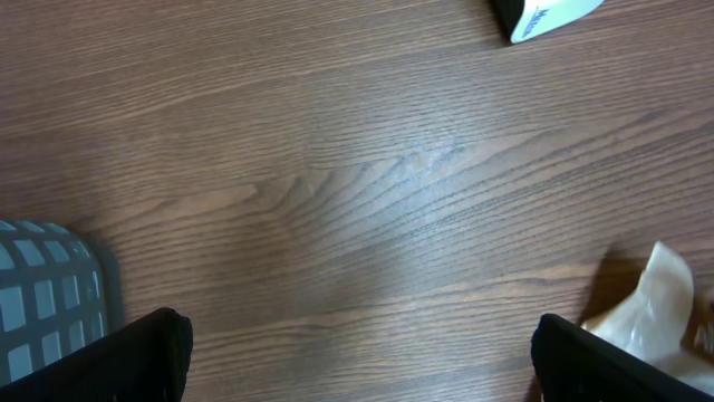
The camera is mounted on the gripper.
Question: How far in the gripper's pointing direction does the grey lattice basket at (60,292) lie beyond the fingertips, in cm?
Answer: 11

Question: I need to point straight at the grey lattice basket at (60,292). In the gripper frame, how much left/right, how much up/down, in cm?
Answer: 19 to the left, 8 down

